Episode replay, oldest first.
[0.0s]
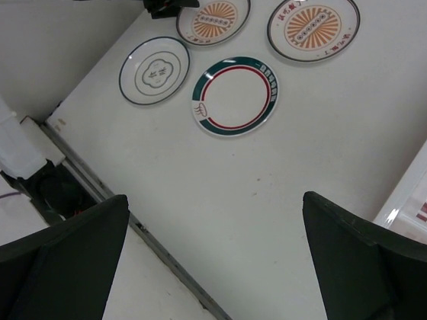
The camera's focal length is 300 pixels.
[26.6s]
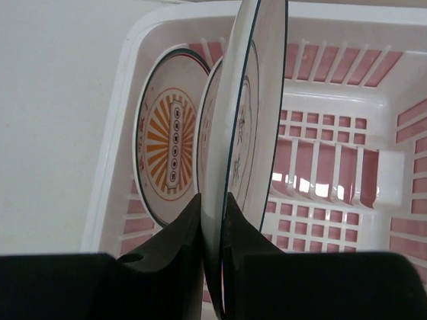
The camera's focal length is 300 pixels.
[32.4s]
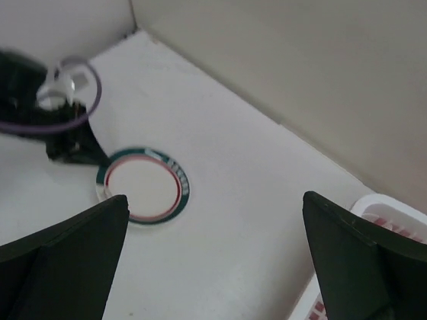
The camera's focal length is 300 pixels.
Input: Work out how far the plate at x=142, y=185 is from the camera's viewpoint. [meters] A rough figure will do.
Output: The photo places the plate at x=142, y=185 at a depth of 0.61 m.
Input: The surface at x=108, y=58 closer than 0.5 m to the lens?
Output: No.
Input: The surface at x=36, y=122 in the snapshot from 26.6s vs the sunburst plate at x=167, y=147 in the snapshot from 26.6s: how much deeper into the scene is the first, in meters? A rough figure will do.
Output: The surface at x=36, y=122 in the snapshot from 26.6s is more remote from the camera than the sunburst plate at x=167, y=147 in the snapshot from 26.6s by 0.17 m.
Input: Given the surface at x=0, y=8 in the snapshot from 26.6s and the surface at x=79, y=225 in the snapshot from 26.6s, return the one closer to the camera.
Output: Comparing how far the surface at x=0, y=8 in the snapshot from 26.6s and the surface at x=79, y=225 in the snapshot from 26.6s are from the camera, the nearer is the surface at x=79, y=225 in the snapshot from 26.6s.
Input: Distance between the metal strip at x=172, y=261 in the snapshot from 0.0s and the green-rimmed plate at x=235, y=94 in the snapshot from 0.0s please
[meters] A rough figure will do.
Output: The distance from the metal strip at x=172, y=261 in the snapshot from 0.0s to the green-rimmed plate at x=235, y=94 in the snapshot from 0.0s is 0.35 m.
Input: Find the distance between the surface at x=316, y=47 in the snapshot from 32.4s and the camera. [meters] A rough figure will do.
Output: The depth of the surface at x=316, y=47 in the snapshot from 32.4s is 0.52 m.
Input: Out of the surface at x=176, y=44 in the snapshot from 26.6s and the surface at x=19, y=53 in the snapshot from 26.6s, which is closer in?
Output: Between the surface at x=176, y=44 in the snapshot from 26.6s and the surface at x=19, y=53 in the snapshot from 26.6s, the lens is nearest to the surface at x=176, y=44 in the snapshot from 26.6s.
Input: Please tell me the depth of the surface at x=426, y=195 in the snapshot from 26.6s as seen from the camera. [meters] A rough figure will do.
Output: The surface at x=426, y=195 in the snapshot from 26.6s is at a depth of 0.26 m.
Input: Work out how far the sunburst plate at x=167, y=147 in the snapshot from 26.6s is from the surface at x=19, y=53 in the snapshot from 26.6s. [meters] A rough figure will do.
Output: The direct distance between the sunburst plate at x=167, y=147 in the snapshot from 26.6s and the surface at x=19, y=53 in the snapshot from 26.6s works out to 0.36 m.
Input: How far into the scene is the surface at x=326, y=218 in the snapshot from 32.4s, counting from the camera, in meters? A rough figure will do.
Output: The z-distance from the camera to the surface at x=326, y=218 in the snapshot from 32.4s is 0.11 m.
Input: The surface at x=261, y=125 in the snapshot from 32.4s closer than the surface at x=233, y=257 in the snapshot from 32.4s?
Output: No.
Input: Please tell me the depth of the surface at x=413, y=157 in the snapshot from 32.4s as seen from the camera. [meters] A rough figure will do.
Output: Measured from the camera, the surface at x=413, y=157 in the snapshot from 32.4s is 0.52 m away.
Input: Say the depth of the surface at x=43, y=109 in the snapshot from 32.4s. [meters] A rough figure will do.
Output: The estimated depth of the surface at x=43, y=109 in the snapshot from 32.4s from the camera is 0.46 m.
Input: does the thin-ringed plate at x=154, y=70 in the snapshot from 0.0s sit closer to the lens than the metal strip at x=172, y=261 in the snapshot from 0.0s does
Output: No.
